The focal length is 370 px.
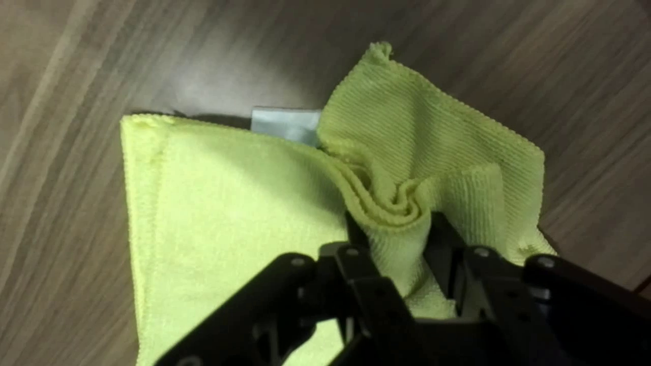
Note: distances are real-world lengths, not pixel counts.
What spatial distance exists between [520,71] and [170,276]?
0.642ft

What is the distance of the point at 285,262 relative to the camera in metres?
0.119

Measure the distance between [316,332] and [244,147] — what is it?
11.0 cm

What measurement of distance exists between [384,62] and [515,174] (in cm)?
7.3

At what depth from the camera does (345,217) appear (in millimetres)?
163

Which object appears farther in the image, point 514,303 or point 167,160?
point 167,160

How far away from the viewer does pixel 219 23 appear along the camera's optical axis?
0.529 feet

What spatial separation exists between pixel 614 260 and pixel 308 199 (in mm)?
166

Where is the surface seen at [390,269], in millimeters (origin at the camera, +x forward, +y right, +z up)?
(152, 26, -34)

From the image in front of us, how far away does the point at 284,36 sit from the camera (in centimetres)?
16.2

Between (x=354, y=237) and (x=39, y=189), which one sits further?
(x=39, y=189)

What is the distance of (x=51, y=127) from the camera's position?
0.177 m

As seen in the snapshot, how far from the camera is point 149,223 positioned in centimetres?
18.4

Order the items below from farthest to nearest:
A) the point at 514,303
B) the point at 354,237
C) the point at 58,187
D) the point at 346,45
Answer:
the point at 58,187, the point at 346,45, the point at 354,237, the point at 514,303

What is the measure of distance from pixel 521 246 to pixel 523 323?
0.338ft

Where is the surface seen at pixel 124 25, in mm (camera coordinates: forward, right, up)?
(162, -88, 69)

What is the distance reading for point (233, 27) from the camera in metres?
0.162

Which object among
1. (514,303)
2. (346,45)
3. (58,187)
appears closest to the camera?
(514,303)

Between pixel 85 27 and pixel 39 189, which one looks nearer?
pixel 85 27

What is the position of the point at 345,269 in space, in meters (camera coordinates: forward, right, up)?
(0.117, 0.006, -0.026)

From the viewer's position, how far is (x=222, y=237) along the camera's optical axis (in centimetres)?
18.5

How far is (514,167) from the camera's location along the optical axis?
0.158 m

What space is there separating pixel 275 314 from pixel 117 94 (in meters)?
0.134
